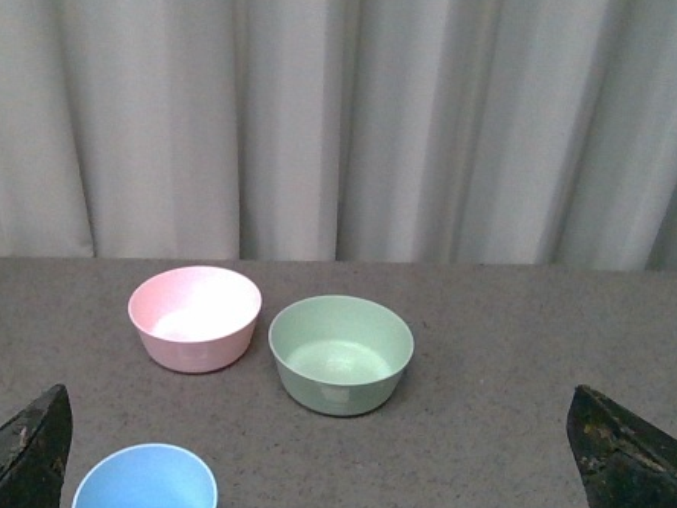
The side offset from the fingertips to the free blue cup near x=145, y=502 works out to 7.7 centimetres left.
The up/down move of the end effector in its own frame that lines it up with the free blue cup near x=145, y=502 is 24.3 centimetres down.
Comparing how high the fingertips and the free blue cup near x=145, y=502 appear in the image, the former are higher.
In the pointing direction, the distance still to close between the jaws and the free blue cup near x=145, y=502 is 17.3 centimetres.
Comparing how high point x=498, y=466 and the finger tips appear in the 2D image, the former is lower.
